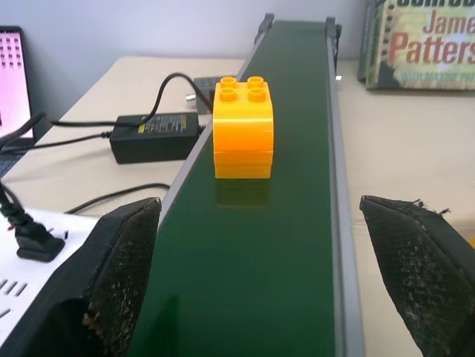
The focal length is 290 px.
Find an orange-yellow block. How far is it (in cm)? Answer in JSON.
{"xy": [243, 113], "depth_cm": 14.7}
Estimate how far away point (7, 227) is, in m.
0.201
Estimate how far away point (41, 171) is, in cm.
29.2
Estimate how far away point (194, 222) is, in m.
0.138
